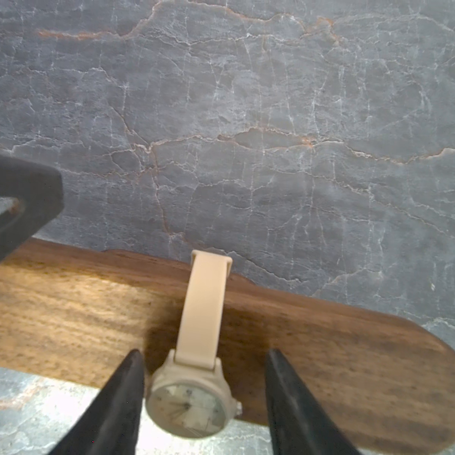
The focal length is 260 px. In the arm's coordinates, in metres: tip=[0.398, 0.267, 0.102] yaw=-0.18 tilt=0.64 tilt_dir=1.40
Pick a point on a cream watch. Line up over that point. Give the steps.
Cream watch: at (187, 401)
Spot straight below the gripper: (203, 366)
Error right in the image ~ -0.005 m
Error up in the image ~ -0.005 m
Image right, in the arm's axes = (cos(yaw), sin(yaw)) = (cos(-0.18), sin(-0.18)) = (0.984, -0.179)
Image up, in the arm's axes = (-sin(yaw), cos(yaw)) = (0.179, 0.984)
Move = error right * image right + error up * image up = -0.005 * (0.984, -0.179) + (-0.005) * (0.179, 0.984) = (-0.006, -0.004) m
Target = tip + move = (0.398, 0.267) + (-0.006, -0.004) = (0.392, 0.263) m
Length of the move = sqrt((-0.006)**2 + (-0.004)**2) = 0.007 m
Lined up before the move (within 0.02 m)? 0.007 < 0.02, so yes
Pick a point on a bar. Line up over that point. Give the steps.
Bar: at (72, 310)
Spot straight below the gripper: (203, 366)
Error right in the image ~ -0.051 m
Error up in the image ~ 0.018 m
Image right, in the arm's axes = (cos(yaw), sin(yaw)) = (cos(-0.18), sin(-0.18)) = (0.984, -0.179)
Image up, in the arm's axes = (-sin(yaw), cos(yaw)) = (0.179, 0.984)
Move = error right * image right + error up * image up = -0.051 * (0.984, -0.179) + 0.018 * (0.179, 0.984) = (-0.047, 0.027) m
Target = tip + move = (0.398, 0.267) + (-0.047, 0.027) = (0.351, 0.294) m
Length of the move = sqrt((-0.047)**2 + 0.027**2) = 0.054 m
Lined up before the move (within 0.02 m)? 0.054 >= 0.02, so no
